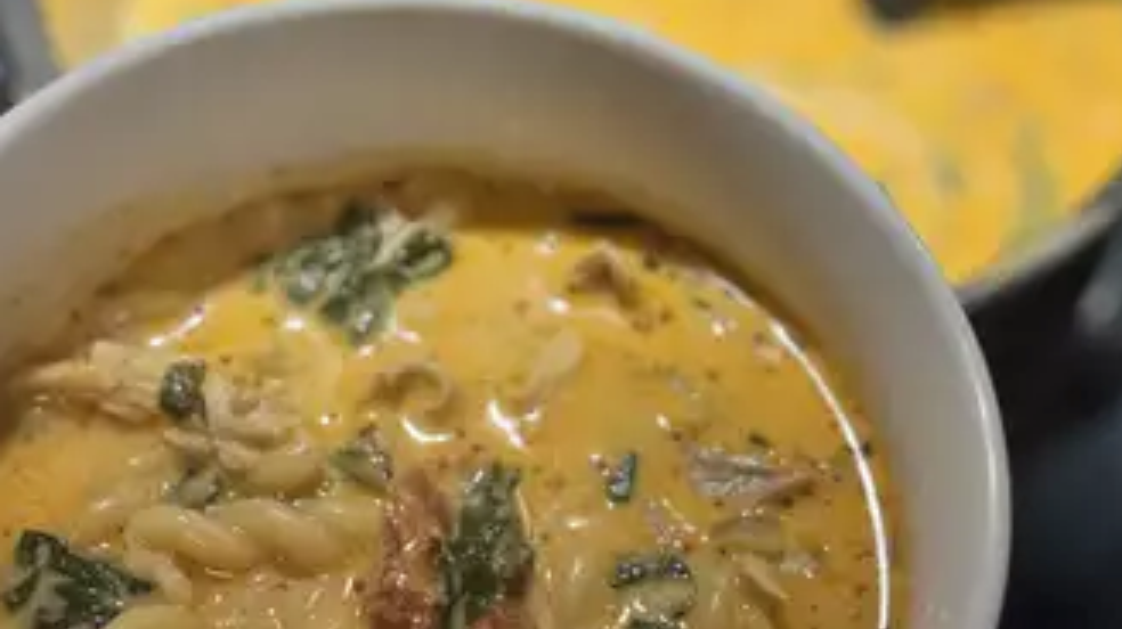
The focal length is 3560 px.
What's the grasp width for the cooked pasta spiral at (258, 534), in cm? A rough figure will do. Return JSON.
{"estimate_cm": 1}
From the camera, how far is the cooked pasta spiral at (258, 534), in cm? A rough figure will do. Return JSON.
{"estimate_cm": 50}
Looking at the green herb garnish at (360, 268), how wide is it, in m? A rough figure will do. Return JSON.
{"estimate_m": 0.03}
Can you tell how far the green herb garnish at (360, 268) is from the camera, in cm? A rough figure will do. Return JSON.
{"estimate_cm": 54}
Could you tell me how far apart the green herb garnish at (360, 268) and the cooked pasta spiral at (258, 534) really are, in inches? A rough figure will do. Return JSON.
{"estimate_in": 2}
